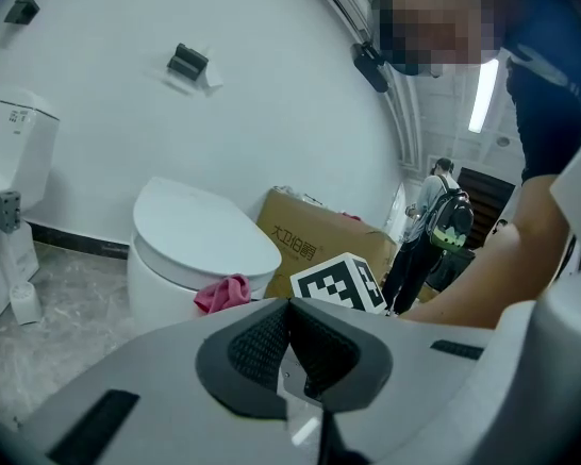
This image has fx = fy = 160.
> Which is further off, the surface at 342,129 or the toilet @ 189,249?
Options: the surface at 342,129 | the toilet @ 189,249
the surface at 342,129
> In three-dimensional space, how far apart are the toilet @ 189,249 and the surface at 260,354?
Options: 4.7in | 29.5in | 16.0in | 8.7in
8.7in
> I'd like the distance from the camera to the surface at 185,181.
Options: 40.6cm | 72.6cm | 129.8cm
72.6cm
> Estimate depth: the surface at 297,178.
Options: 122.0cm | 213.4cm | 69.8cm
122.0cm
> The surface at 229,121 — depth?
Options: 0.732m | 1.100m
0.732m
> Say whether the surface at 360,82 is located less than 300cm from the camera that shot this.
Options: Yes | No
Yes
